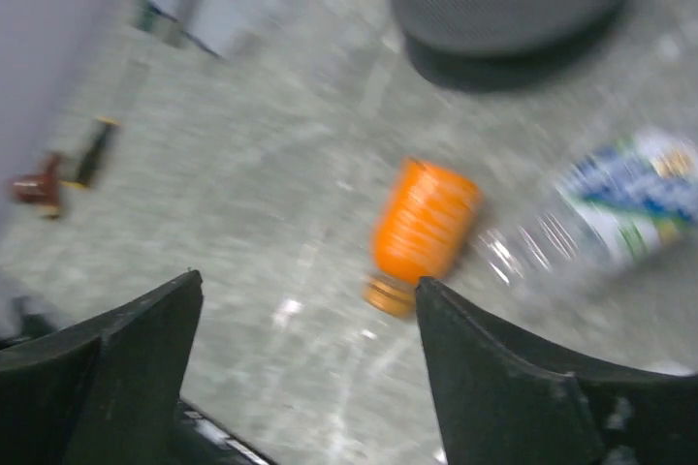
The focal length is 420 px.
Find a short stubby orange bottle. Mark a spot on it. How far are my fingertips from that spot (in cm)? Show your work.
Where the fingertips would meet: pixel (306, 283), depth ≈ 14.9 cm
Short stubby orange bottle: pixel (428, 218), depth ≈ 31.3 cm
Forward = object depth - fingertip depth = 31.3 - 14.9 = 16.4 cm
Right of the fingertips ≈ 8.4 cm
Down from the fingertips ≈ -2.8 cm
Straight-line distance = √(forward² + right² + down²) = √(16.4² + 8.4² + (-2.8)²) = 18.6 cm
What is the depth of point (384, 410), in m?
0.341
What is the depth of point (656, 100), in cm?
32.5
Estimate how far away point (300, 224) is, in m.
0.422
